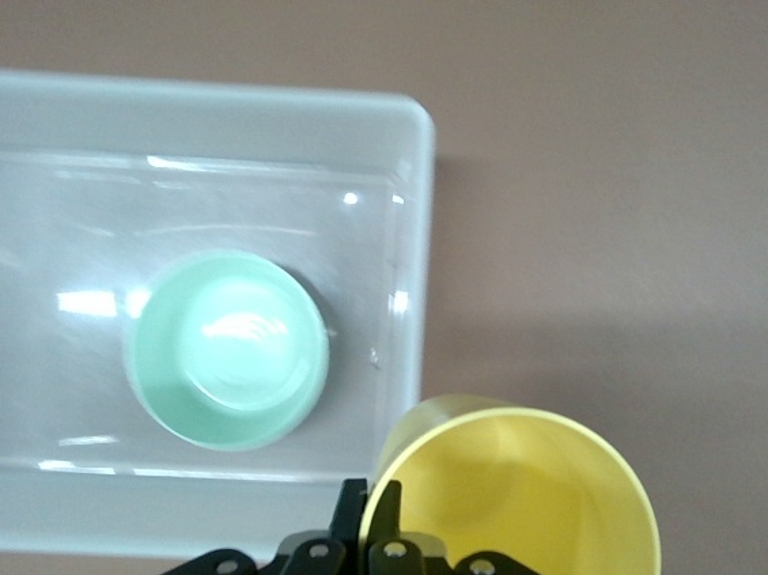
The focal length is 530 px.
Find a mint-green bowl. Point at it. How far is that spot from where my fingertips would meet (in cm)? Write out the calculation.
Where the fingertips would meet: pixel (369, 531), depth ≈ 16.4 cm
Mint-green bowl: pixel (227, 347), depth ≈ 36.1 cm
Ahead = object depth - fingertip depth = 36.1 - 16.4 = 19.7 cm
Right of the fingertips ≈ -11.0 cm
Down from the fingertips ≈ -5.2 cm
Total distance = √(ahead² + right² + down²) = √(19.7² + (-11.0)² + (-5.2)²) = 23.2 cm
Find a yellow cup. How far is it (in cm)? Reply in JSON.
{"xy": [502, 476], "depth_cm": 20.6}
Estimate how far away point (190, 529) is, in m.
0.302
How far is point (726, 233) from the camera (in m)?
0.372
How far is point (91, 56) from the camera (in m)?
0.350
